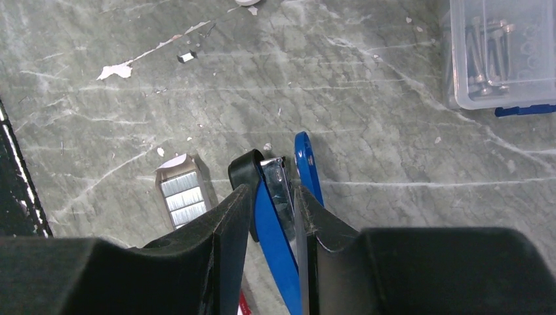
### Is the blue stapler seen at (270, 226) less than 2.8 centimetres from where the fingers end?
No

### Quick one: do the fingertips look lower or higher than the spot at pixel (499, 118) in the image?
Lower

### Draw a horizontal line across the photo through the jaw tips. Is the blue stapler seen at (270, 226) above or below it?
Below

